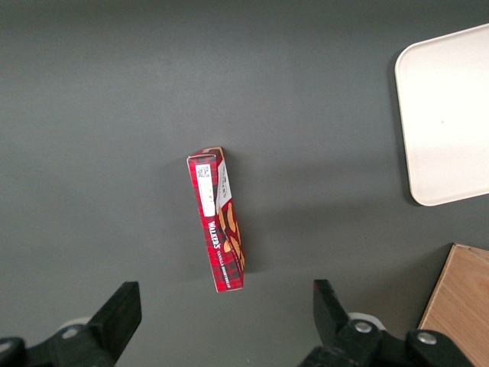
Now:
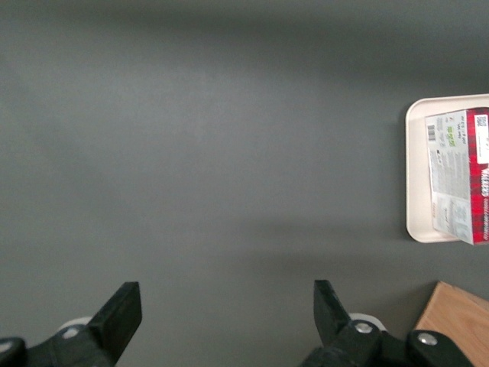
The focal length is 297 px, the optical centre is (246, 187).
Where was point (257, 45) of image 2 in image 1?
[210, 17]
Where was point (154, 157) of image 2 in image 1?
[125, 165]
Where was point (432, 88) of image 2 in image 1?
[422, 28]
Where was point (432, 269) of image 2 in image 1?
[443, 232]
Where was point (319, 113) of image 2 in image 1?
[294, 83]
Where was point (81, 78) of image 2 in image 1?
[26, 92]
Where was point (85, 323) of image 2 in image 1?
on the gripper
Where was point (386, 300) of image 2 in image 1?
[398, 271]
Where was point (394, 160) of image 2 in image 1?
[387, 121]
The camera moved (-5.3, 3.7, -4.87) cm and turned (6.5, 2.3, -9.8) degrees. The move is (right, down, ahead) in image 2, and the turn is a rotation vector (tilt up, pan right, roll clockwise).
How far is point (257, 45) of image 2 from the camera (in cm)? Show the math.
Match in image 1: (210, 17)
Lens distortion: small
Corrected for the turn = (210, 17) rotated by (-6.5, -2.3, 9.8) degrees = (225, 54)
Disparity in x = 225 − 257 = -32 px
Pixels from centre = 225 − 246 = -21 px
Depth = (focal length × move right − pixels from centre × move ahead) / disparity = (297 × (-5.3) − (-21) × (-4.87)) / (-32) = (-1574.1 − 102.27) / (-32) = -1676.37 / (-32) = 52.4 cm
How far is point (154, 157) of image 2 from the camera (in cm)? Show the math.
Match in image 1: (125, 165)
Lens distortion: small
Corrected for the turn = (125, 165) rotated by (-6.5, -2.3, 9.8) degrees = (114, 177)
Disparity in x = 114 − 154 = -40 px
Pixels from centre = 114 − 246 = -132 px
Depth = (focal length × move right − pixels from centre × move ahead) / disparity = (297 × (-5.3) − (-132) × (-4.87)) / (-40) = (-1574.1 − 642.84) / (-40) = -2216.94 / (-40) = 55.4 cm
